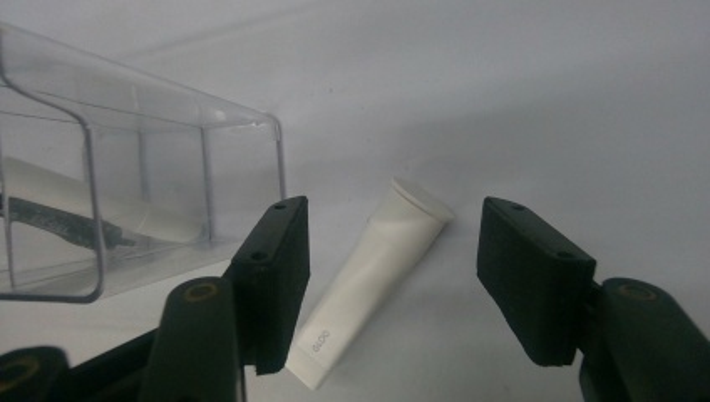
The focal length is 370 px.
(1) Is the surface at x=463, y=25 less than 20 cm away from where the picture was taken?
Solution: Yes.
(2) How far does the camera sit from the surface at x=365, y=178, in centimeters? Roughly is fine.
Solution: Close to 15 cm.
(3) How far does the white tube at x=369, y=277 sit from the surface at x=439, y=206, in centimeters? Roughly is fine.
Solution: Just about 4 cm.
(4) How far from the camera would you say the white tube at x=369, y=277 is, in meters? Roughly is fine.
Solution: Close to 0.13 m.
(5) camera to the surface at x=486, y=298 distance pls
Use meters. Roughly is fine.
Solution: It's roughly 0.14 m from the lens.
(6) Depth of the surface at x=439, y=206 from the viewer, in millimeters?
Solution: The camera is 129 mm from the surface at x=439, y=206.
